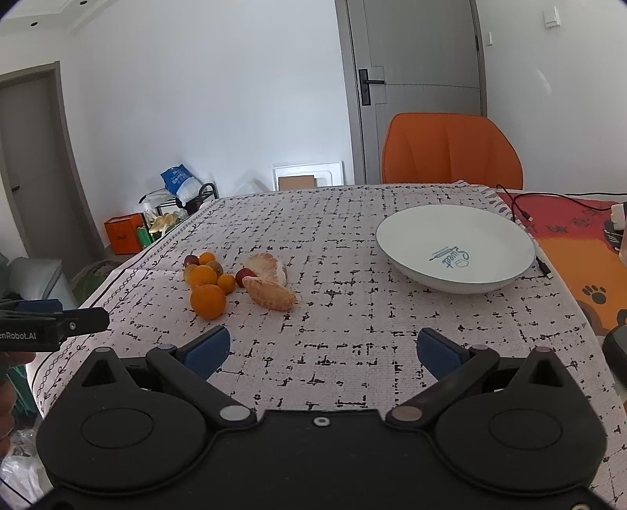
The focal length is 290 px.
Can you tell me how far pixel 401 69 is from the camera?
144.9cm

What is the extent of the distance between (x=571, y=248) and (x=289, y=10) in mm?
1921

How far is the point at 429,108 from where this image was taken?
1549 mm

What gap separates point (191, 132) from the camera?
5.984ft

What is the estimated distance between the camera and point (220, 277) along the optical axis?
350mm

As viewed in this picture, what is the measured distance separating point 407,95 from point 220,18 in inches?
53.62

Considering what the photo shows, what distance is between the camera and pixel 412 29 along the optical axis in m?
1.295

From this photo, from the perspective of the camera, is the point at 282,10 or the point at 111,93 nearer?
the point at 282,10

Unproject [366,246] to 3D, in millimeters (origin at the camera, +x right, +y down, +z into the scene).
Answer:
(61, -18, 411)

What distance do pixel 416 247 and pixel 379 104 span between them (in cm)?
153.7

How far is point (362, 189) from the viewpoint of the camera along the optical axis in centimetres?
63.7

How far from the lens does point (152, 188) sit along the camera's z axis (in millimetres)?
2089

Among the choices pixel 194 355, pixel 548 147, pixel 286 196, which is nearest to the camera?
pixel 194 355

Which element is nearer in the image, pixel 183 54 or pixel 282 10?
pixel 282 10

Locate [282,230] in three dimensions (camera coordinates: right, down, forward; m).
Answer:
(-0.067, -0.048, 0.478)

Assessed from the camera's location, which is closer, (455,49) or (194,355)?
(194,355)

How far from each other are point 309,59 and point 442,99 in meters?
0.856

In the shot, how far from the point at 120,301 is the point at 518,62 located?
1.696 m

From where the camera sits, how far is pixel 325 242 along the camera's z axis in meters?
0.434

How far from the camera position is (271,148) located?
6.027 feet

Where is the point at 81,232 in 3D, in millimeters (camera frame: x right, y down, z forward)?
(-2282, -261, 2057)

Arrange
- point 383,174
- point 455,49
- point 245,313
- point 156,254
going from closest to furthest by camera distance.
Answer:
1. point 245,313
2. point 156,254
3. point 383,174
4. point 455,49

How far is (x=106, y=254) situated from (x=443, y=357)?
10.027 feet
